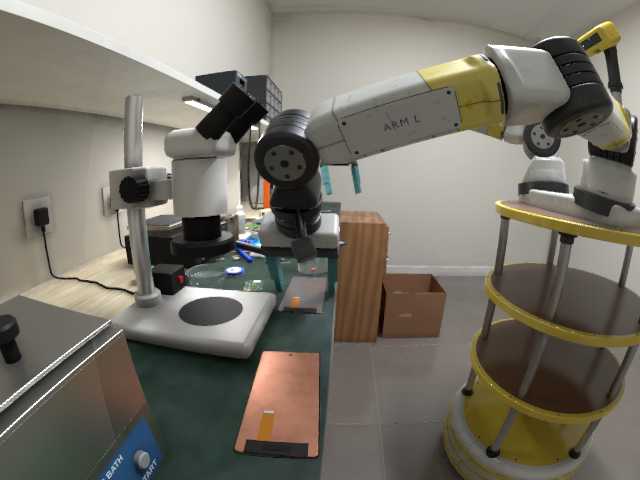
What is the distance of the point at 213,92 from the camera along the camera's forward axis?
653 mm

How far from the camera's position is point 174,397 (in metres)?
0.248

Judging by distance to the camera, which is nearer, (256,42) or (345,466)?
(345,466)

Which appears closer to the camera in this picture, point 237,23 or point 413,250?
point 237,23

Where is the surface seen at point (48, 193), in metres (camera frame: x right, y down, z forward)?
(-0.634, -0.109, 0.492)

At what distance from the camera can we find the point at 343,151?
0.297 metres

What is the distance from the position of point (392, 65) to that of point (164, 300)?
266.5 centimetres

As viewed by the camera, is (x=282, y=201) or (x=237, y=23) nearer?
(x=282, y=201)

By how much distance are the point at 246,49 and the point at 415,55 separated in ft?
4.944

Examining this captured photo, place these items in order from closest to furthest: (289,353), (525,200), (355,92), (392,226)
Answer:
1. (355,92)
2. (289,353)
3. (525,200)
4. (392,226)

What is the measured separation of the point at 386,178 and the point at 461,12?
1757 millimetres

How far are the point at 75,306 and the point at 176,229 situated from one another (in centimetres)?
32.8

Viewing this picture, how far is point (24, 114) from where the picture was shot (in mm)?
379

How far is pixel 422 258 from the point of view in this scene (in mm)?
2702

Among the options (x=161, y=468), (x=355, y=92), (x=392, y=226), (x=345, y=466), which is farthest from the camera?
(x=392, y=226)

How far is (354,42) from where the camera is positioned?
228.4 cm

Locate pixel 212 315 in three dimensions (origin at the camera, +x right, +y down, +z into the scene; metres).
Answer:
(-0.146, 0.103, 0.382)

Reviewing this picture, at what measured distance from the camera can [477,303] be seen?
209.3 cm

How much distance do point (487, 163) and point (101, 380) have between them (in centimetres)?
297.6

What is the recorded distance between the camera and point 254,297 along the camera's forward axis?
0.446 meters

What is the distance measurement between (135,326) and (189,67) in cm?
120.1

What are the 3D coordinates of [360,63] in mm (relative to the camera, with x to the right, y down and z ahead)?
(360, -1567, 2331)

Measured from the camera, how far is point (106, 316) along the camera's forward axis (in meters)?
0.387
